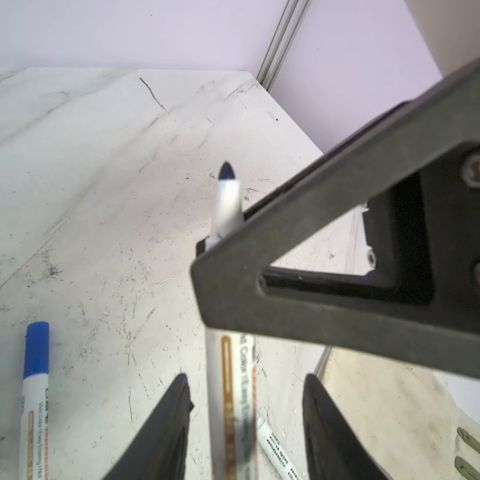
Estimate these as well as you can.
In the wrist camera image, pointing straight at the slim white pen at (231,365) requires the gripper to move up.
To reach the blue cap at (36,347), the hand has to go left.
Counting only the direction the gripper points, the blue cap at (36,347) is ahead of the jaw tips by seven centimetres.
